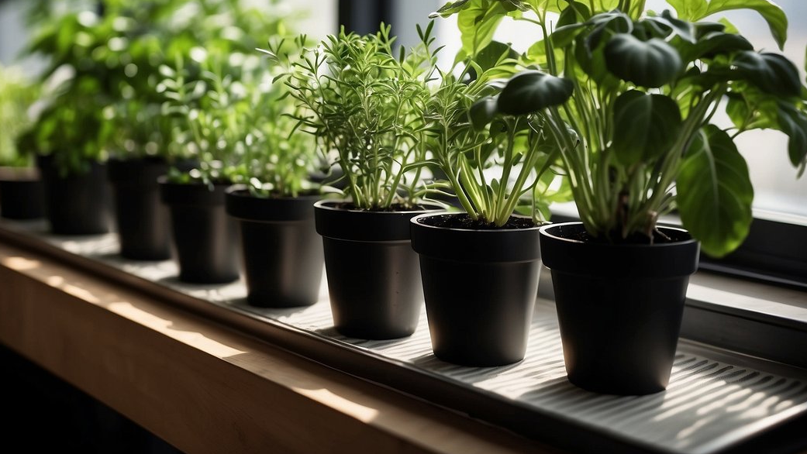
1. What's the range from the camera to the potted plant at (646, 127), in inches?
~35.9 in.
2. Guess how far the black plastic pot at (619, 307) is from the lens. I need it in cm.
~95.9 cm.
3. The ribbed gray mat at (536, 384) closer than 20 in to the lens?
No.
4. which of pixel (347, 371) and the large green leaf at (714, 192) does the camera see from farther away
Pixel (347, 371).
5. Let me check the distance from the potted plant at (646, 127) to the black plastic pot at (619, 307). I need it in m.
~0.140 m.
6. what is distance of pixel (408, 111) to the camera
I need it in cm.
~111.6 cm.
